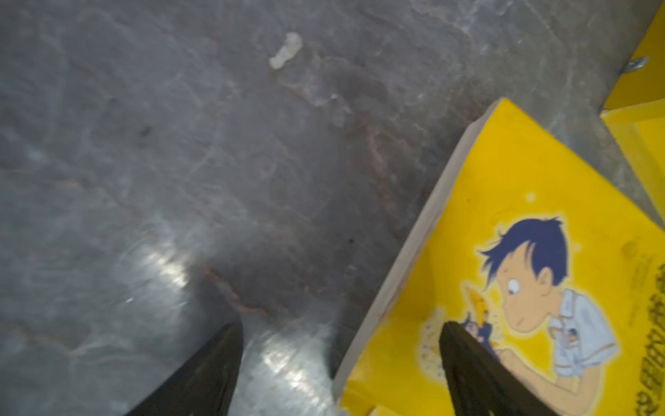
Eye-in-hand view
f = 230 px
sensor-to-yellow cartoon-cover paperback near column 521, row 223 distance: 4.3 inches
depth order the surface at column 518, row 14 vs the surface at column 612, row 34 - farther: the surface at column 612, row 34
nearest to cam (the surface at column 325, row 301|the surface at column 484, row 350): the surface at column 484, row 350
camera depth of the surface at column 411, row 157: 4.6 inches
